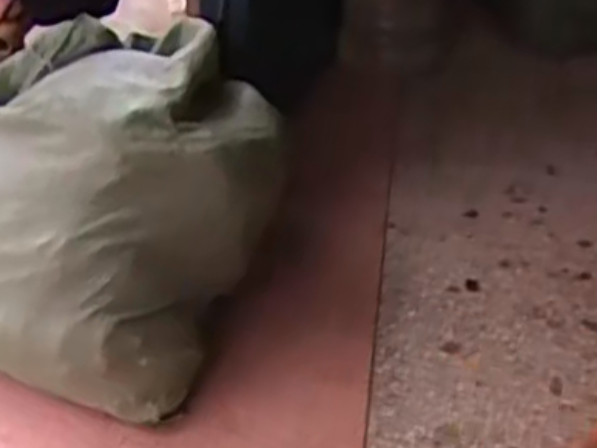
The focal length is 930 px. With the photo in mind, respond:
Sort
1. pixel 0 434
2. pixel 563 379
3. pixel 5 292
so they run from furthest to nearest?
pixel 563 379 → pixel 0 434 → pixel 5 292

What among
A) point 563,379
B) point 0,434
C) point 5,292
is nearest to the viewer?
point 5,292

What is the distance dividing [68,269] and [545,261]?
2.724 ft

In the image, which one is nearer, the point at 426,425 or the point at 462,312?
the point at 426,425

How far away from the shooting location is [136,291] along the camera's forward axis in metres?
1.154

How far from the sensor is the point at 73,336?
3.614ft

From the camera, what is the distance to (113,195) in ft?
3.623

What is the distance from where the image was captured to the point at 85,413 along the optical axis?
1.194 meters

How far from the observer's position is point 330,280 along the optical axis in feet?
4.793

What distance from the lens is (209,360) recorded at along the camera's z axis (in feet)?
4.115

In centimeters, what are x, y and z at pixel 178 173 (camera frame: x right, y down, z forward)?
(-15.0, -6.3, 115.8)

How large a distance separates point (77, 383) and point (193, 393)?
0.160 metres

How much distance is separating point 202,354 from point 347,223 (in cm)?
34.2

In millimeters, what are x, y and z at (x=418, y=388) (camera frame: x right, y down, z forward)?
(165, 226, 1282)

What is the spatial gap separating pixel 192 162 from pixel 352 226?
39.3 centimetres

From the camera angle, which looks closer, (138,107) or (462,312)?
(138,107)

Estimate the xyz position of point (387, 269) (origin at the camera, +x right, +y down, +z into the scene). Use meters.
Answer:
(0.143, 0.073, 1.498)

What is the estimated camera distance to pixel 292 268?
1434 mm

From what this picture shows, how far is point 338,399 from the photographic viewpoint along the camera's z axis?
1.236 metres

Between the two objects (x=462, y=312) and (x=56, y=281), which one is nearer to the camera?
(x=56, y=281)

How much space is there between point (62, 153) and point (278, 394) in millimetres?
420

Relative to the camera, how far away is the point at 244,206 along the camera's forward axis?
133.3 centimetres

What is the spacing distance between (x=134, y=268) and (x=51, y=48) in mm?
339
